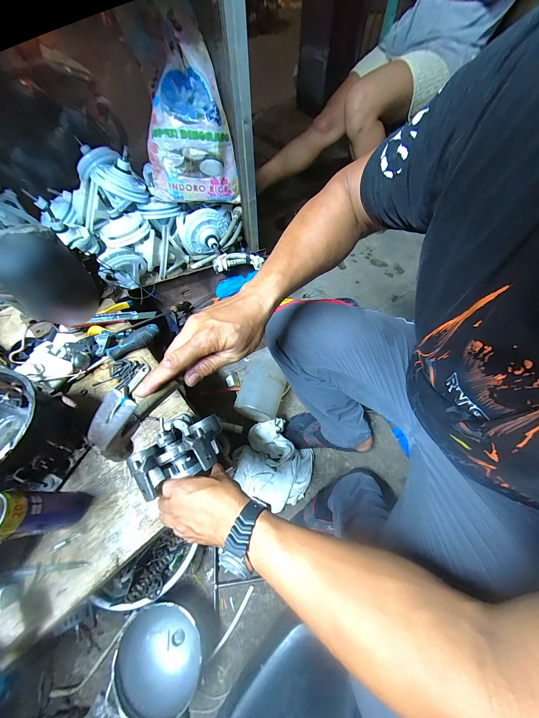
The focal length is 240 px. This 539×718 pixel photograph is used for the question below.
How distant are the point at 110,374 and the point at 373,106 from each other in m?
1.102

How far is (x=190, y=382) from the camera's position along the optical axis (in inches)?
10.57

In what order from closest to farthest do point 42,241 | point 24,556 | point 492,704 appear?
point 492,704 → point 24,556 → point 42,241

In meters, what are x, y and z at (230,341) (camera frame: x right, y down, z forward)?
(-0.042, -0.020, 0.267)

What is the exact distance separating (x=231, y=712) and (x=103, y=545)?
31.9cm

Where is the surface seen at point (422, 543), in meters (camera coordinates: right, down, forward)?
(0.189, 0.228, 0.300)

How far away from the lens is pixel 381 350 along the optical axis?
0.439 meters

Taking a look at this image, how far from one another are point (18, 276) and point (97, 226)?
17.12 inches

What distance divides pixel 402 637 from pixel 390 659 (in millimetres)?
16

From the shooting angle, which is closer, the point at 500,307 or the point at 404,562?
the point at 500,307

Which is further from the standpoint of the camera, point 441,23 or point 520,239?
point 441,23

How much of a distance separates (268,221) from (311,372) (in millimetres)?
1363

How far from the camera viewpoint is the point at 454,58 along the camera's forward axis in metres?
0.793

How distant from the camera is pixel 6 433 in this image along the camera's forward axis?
43.7 centimetres

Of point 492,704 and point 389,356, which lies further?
point 389,356

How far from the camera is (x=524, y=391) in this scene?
18.3 cm

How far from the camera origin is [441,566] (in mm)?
274

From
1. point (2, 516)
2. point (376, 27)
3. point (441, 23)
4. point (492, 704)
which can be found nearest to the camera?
point (492, 704)

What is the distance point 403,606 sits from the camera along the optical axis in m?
0.194

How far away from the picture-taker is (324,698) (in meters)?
0.317

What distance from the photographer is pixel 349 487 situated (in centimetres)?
56.0

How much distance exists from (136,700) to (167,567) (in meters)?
0.205

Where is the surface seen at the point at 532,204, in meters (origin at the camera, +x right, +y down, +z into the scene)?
(0.185, -0.109, 0.171)
